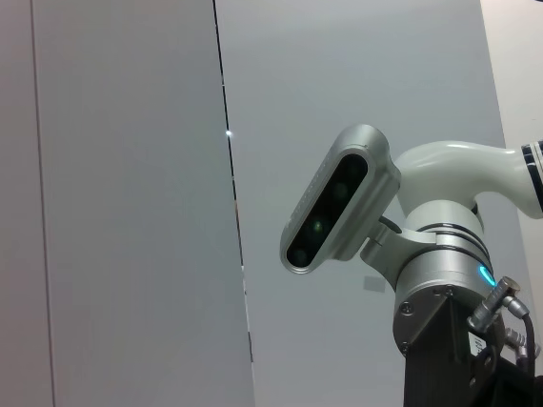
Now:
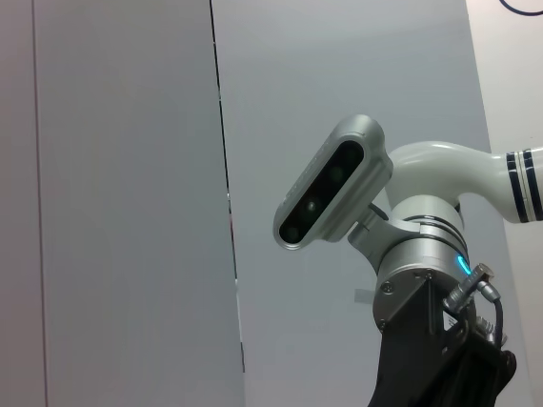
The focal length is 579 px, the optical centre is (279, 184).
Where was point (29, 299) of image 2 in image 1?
[26, 306]
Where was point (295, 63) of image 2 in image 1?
[297, 52]
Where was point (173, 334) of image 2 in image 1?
[177, 334]
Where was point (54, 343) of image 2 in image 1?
[54, 350]
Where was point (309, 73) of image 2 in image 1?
[311, 63]
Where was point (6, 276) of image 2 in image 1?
[1, 283]
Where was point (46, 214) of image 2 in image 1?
[42, 217]
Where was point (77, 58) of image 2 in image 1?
[71, 52]
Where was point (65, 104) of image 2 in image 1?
[59, 101]
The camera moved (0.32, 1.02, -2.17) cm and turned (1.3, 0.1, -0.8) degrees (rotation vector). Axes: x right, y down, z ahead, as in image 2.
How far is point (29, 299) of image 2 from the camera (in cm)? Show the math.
Same point in image 1: (26, 306)
Lens distortion: small
With the camera's turn undone = (26, 306) rotated by (-1.3, -0.1, 0.8) degrees = (22, 316)
Disparity in y = 316 - 299 = 17 px
Pixels from centre = 316 - 184 = 132 px
Depth = (focal length * move down - pixels from centre * move ahead) / disparity = (579 * 1.02 - 132 * (-2.17)) / 17 = (590.58 - (-286.44)) / 17 = 877.02 / 17 = 51.6 cm
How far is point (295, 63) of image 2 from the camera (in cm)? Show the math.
Same point in image 1: (297, 52)
Lens distortion: small
With the camera's turn undone = (297, 52) rotated by (-1.3, -0.1, 0.8) degrees = (298, 66)
Disparity in x = 298 - 295 = 3 px, too small to triangulate
Estimated depth ≈ 94.5 cm
